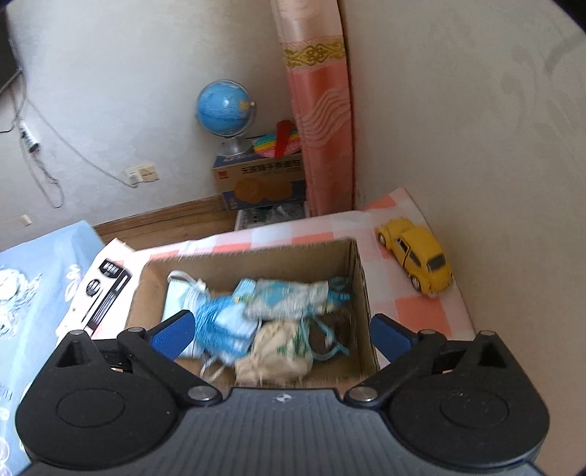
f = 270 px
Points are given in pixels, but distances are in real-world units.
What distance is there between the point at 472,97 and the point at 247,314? 11.7 inches
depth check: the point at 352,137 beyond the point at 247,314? yes
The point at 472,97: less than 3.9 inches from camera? no
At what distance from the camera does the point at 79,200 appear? 48.2 inches
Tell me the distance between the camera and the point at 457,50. 6.5 inches
